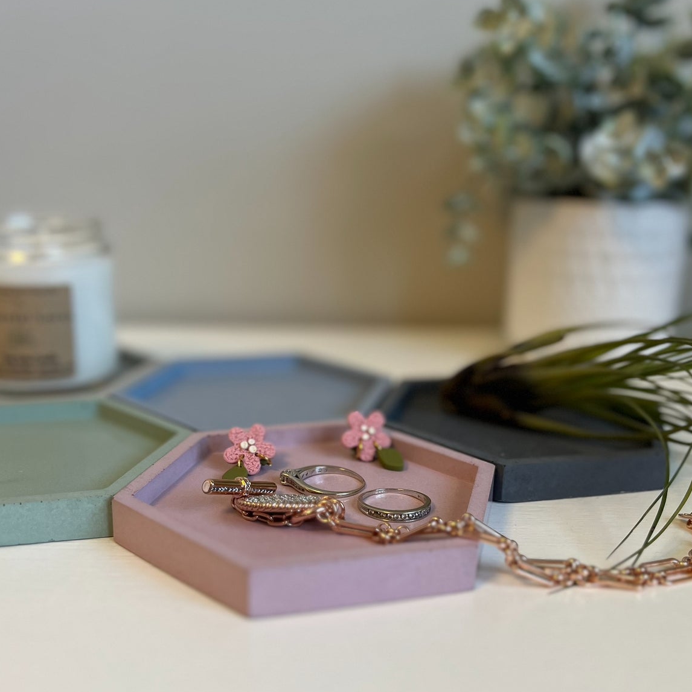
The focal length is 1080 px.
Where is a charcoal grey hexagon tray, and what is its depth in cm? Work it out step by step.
Location: (529, 450)
Endpoints: (380, 407), (660, 486)
Size in the image = sqrt((660 - 380)**2 + (486 - 407)**2) = 291 px
Physical size ~ 8.5 cm
Distance from the camera = focal length * physical size / size in the image = 1080 * 8.5 / 291 = 31.5 cm
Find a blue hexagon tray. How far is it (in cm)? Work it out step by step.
Location: (253, 392)
Endpoints: (113, 394), (388, 386)
Size in the image = sqrt((388 - 113)**2 + (394 - 386)**2) = 275 px
Physical size ~ 10.1 cm
Distance from the camera = focal length * physical size / size in the image = 1080 * 10.1 / 275 = 39.7 cm
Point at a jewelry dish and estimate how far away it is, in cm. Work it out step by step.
Location: (299, 552)
Endpoints: (114, 526), (483, 517)
Size in the image = sqrt((483 - 114)**2 + (526 - 517)**2) = 369 px
Physical size ~ 9.3 cm
Distance from the camera = focal length * physical size / size in the image = 1080 * 9.3 / 369 = 27.2 cm
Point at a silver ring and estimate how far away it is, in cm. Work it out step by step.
Location: (318, 471)
Endpoints: (280, 476), (364, 483)
Size in the image = sqrt((364 - 280)**2 + (483 - 476)**2) = 84 px
Physical size ~ 2.4 cm
Distance from the camera = focal length * physical size / size in the image = 1080 * 2.4 / 84 = 30.9 cm
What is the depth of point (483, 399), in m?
0.35
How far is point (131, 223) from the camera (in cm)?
48.9
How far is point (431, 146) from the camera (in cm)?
48.9
